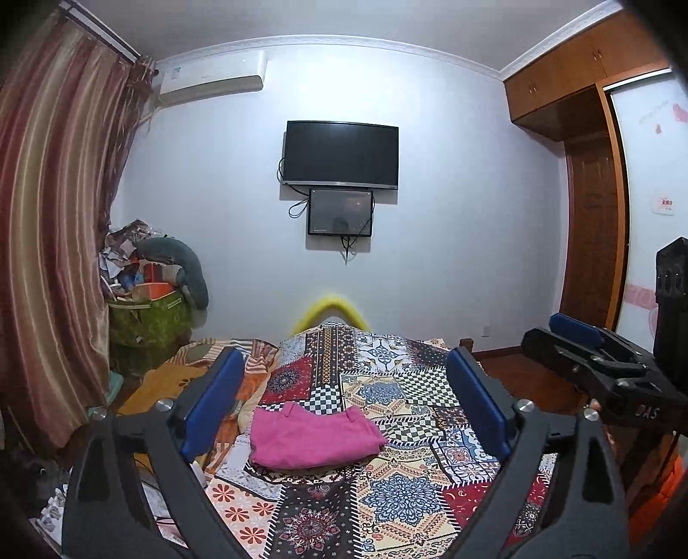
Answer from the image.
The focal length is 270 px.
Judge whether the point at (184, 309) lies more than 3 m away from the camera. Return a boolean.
false
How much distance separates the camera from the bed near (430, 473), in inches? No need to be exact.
15 in
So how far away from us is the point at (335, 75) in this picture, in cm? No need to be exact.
148 cm
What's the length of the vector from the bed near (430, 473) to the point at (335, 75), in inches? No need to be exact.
84 in
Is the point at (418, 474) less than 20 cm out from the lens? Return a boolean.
false
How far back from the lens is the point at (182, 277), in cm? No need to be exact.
146 cm
